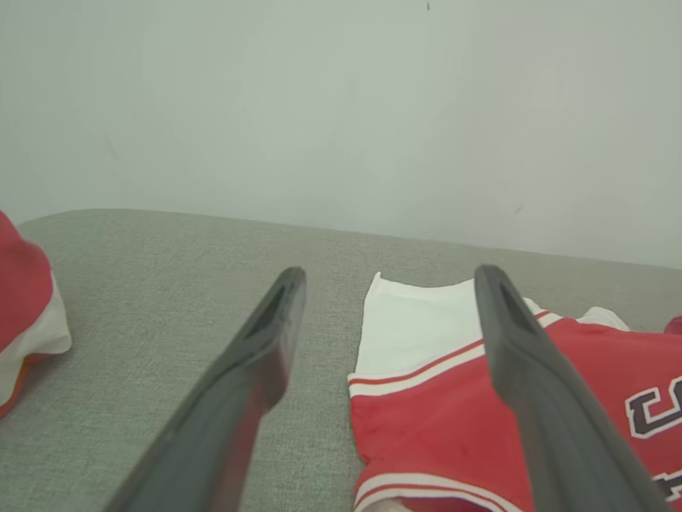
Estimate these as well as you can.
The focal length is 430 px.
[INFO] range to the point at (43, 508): 19.2 centimeters
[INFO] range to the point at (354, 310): 32.4 centimeters
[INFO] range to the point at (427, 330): 30.1 centimeters
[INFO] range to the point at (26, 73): 58.7 centimeters
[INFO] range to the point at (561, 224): 62.8 centimeters
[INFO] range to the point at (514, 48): 53.5 centimeters
